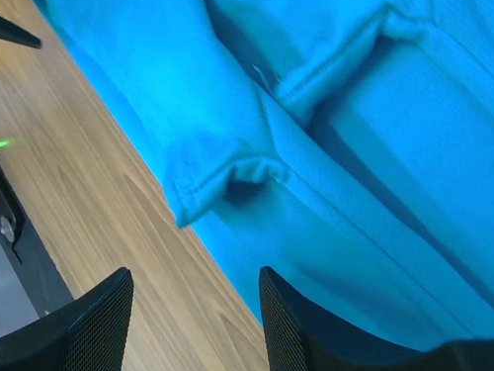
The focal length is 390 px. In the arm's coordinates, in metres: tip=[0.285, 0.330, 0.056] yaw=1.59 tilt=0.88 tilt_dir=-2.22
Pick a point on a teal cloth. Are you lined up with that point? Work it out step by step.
Teal cloth: pixel (330, 133)
Spot straight below the gripper: (249, 248)
Gap right in the image ~ 0.032 m
Gap up in the image ~ 0.052 m
Image right, in the arm's axes = (cos(yaw), sin(yaw)) = (cos(1.59), sin(1.59)) = (-0.019, 1.000)
Image up, in the arm's axes = (-sin(yaw), cos(yaw)) = (-1.000, -0.019)
Move = gap right * image right + gap up * image up = 0.032 * (-0.019, 1.000) + 0.052 * (-1.000, -0.019) = (-0.053, 0.031) m
Target = tip + move = (0.285, 0.330) + (-0.053, 0.031) = (0.232, 0.361) m
Length of the move = sqrt((-0.053)**2 + 0.031**2) = 0.061 m
Lined up (within 0.02 m)? 0.061 >= 0.02, so no
